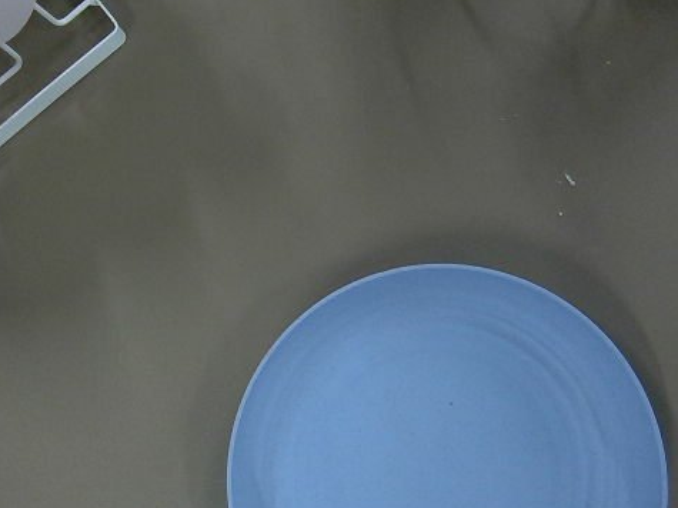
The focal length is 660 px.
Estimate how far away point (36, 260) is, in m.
0.40
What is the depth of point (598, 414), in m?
0.36
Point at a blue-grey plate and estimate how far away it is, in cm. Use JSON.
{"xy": [447, 453], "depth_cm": 36.7}
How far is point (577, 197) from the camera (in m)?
0.38
